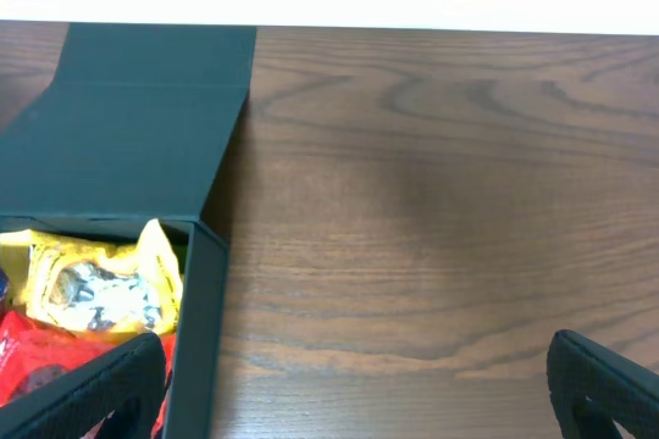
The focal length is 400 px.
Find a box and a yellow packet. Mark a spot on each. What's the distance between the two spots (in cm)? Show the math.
Box: pixel (100, 164), depth ≈ 31.0 cm
Yellow packet: pixel (100, 288), depth ≈ 28.5 cm
Gap across the image ≈ 9.5 cm
Depth gap = 31.0 - 28.5 = 2.5 cm
Straight-line distance = √(gap across the image² + depth gap²) = √(9.5² + 2.5²) = 9.8 cm
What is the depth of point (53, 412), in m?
0.064
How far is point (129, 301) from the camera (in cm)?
28.6
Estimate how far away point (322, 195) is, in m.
0.367
